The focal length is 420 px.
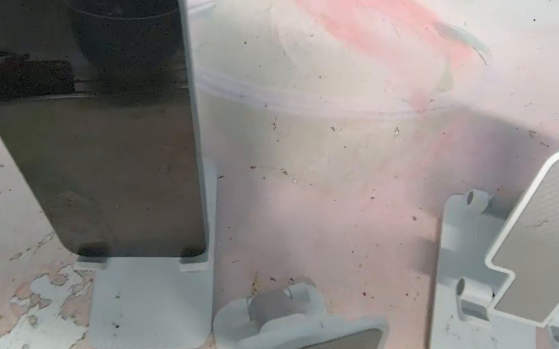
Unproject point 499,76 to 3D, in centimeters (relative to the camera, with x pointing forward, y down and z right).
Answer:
(33.9, -7.4, 18.2)

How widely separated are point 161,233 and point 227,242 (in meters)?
0.063

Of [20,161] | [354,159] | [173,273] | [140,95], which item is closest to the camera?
[140,95]

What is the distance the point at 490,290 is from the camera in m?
0.220

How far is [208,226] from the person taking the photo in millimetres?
216

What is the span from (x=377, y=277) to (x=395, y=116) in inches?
4.56

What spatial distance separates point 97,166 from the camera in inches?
6.98

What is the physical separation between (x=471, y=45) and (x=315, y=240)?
0.211 m

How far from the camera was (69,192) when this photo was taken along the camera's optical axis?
0.189 meters

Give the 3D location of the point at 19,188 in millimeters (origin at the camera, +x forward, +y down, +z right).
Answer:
(278, 9, -162)

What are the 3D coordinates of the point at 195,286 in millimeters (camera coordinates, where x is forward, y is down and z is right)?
(251, 63, -49)

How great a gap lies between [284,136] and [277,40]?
80 mm

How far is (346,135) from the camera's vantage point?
30.7cm

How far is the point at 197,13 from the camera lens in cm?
34.2

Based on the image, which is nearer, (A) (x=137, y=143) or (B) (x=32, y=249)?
(A) (x=137, y=143)

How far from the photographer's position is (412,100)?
32.3 centimetres

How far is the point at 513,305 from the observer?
216mm

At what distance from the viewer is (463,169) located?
11.88 inches

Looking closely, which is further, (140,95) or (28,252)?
(28,252)

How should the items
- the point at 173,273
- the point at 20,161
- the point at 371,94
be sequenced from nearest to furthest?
the point at 20,161 → the point at 173,273 → the point at 371,94

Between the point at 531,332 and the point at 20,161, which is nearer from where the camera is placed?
the point at 20,161

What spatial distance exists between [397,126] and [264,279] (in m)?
0.144

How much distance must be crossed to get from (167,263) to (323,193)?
0.109 meters
